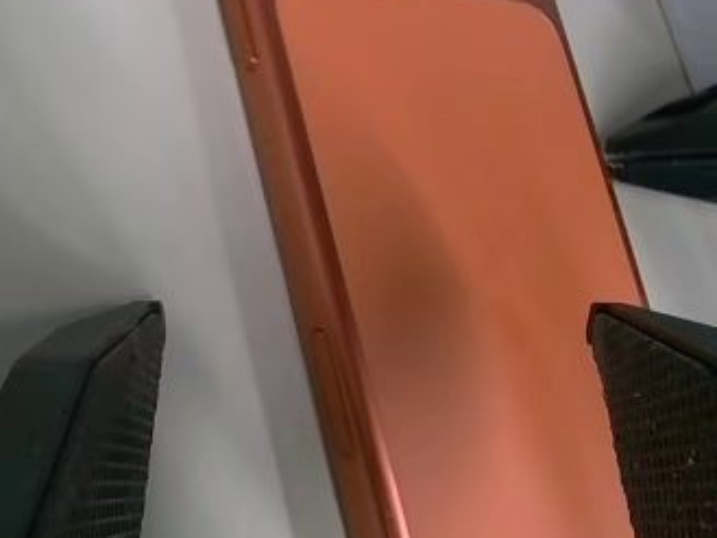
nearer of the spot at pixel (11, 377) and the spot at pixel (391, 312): The spot at pixel (11, 377)
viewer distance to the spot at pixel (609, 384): 0.110 m
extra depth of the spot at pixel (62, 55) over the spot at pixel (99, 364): 0.024 m
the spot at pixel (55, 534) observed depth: 0.062 m
